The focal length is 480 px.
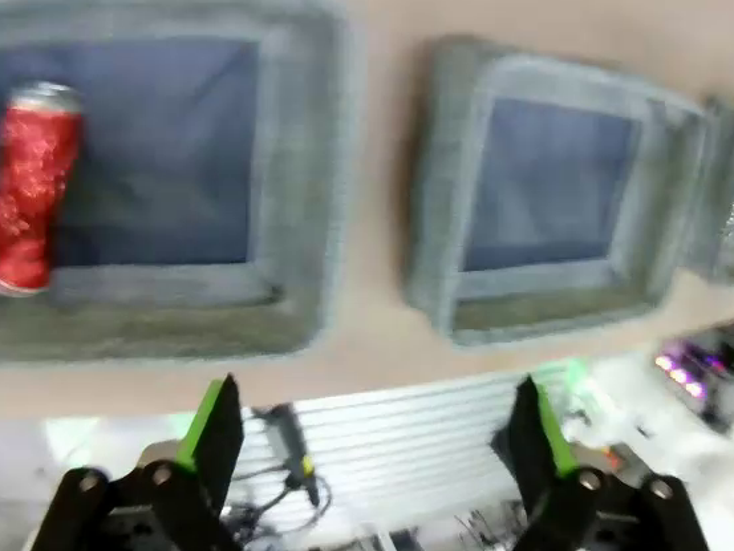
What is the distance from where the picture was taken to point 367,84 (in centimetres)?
32.4

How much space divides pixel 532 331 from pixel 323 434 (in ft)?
1.293

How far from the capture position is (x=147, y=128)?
28.4cm

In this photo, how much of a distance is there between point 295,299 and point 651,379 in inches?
28.45

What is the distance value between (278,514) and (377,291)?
531 mm

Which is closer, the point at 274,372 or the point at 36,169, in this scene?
the point at 36,169

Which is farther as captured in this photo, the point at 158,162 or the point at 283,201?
the point at 283,201

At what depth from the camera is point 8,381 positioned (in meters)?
0.331

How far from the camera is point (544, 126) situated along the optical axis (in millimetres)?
381

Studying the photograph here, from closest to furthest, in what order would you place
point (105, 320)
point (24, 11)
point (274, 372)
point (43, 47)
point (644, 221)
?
1. point (24, 11)
2. point (43, 47)
3. point (105, 320)
4. point (274, 372)
5. point (644, 221)

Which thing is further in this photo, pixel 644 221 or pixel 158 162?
pixel 644 221

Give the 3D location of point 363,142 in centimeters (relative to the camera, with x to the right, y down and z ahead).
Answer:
(-0.3, -9.7, 34.4)

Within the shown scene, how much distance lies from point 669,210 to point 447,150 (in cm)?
27.8

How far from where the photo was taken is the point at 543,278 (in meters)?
0.458

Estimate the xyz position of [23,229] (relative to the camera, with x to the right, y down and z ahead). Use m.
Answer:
(-0.209, -0.028, 0.241)

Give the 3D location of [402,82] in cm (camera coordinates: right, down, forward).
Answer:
(2.7, -13.9, 33.1)

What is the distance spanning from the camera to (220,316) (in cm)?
33.4

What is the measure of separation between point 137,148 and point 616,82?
334 mm

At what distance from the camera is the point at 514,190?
1.317 ft

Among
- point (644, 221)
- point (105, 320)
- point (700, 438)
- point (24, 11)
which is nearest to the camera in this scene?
point (24, 11)

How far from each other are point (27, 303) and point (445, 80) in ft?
1.126

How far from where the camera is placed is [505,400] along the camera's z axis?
30.59 inches

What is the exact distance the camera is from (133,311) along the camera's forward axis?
322 millimetres
